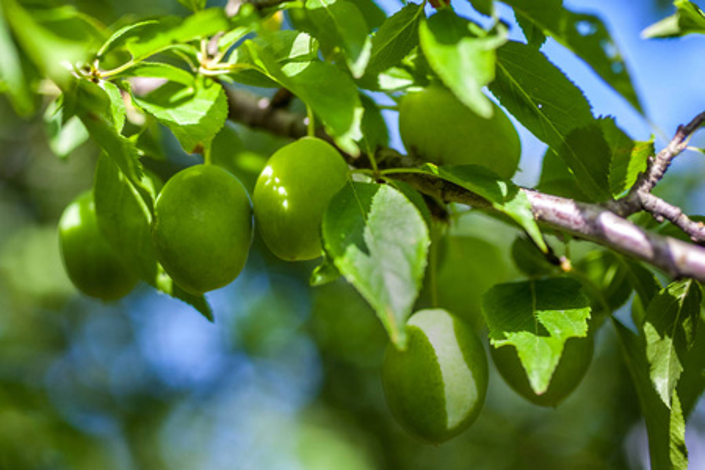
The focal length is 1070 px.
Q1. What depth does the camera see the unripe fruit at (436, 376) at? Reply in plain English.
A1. The z-distance from the camera to the unripe fruit at (436, 376) is 28.3 centimetres.

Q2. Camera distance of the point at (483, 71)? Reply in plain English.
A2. The depth at the point at (483, 71) is 22.6 centimetres.

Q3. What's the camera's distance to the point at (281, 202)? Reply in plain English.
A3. Looking through the camera, the point at (281, 202) is about 27.0 centimetres away.

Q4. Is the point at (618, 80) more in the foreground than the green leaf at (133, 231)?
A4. yes

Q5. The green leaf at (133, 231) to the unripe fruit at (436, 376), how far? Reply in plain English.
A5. distance from the green leaf at (133, 231) to the unripe fruit at (436, 376) is roughly 9.6 centimetres

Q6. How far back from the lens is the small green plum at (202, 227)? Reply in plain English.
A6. The range from the camera to the small green plum at (202, 227) is 27.6 centimetres.

